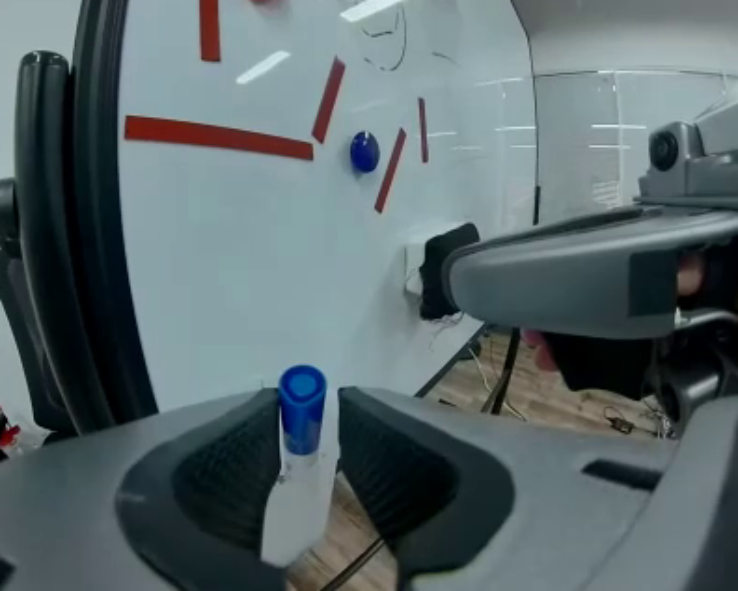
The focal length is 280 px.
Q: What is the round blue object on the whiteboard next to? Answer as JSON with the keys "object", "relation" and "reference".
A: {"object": "round blue object", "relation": "next to", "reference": "red strips"}
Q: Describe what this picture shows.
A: A gripper holds a white marker with a blue end in front of a whiteboard with red strips on it, while another gray gripper reaches in from the right holding something black against the board.
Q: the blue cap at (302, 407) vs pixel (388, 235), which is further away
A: Pixel (388, 235).
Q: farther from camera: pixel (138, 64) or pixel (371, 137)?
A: Pixel (371, 137).
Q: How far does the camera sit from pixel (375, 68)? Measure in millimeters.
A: 179 millimeters.
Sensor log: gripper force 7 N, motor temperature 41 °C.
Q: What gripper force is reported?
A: The reported gripper force is 7 N.
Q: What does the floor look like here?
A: The floor has a light brown wood-look finish.
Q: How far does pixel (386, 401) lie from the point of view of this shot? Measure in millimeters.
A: 105 millimeters.
